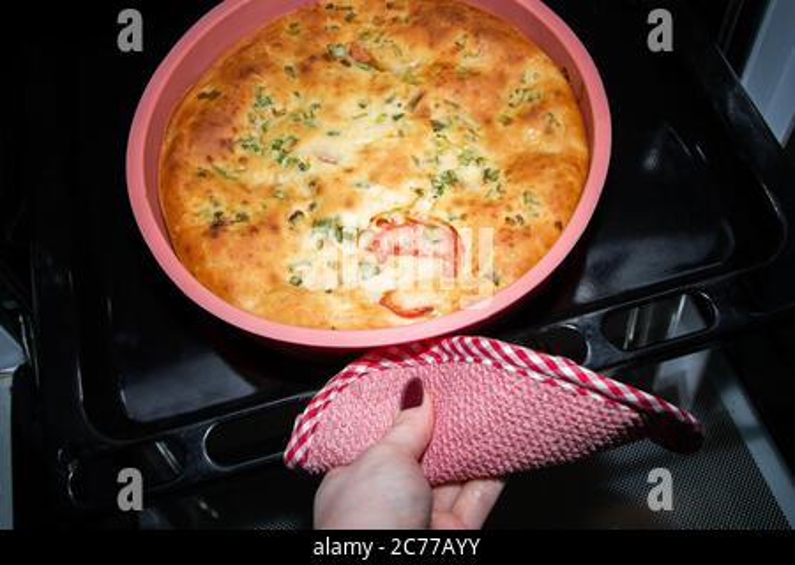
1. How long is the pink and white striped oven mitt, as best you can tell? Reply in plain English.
around 7.7 inches
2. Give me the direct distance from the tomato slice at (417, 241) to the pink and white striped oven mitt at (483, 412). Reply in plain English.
Roughly 4.1 inches in a straight line.
